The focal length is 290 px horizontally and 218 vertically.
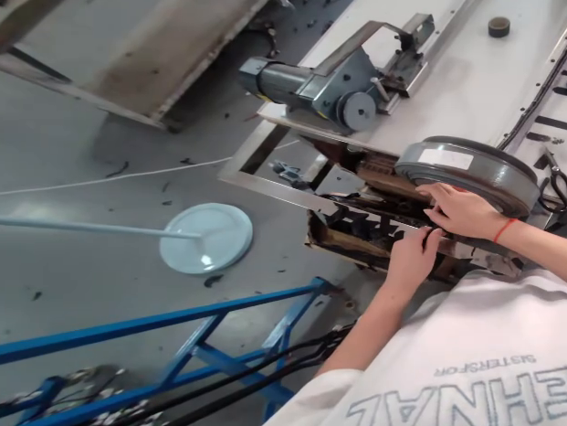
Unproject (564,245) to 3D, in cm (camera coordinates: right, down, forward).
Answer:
(28.8, 5.1, 23.5)

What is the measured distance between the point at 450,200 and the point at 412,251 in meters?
0.115

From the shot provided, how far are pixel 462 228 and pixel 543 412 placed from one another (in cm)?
26.5

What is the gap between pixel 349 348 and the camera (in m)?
0.382

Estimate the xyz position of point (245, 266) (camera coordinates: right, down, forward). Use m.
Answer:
(-0.178, 0.376, 1.929)

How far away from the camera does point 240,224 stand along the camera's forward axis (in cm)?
195.0

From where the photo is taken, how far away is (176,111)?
2.415 meters

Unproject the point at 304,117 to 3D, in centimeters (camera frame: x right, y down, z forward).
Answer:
(3.7, -27.8, 73.6)

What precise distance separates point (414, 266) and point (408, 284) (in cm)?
3.3

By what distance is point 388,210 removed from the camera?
0.995m

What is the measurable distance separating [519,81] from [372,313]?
2.071 ft

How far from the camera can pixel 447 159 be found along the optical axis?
320mm

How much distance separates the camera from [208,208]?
2195mm

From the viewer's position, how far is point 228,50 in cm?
224.1

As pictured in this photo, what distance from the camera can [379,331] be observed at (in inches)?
14.68

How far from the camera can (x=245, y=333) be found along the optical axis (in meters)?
1.771

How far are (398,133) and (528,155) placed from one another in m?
0.269

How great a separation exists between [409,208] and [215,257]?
50.95 inches
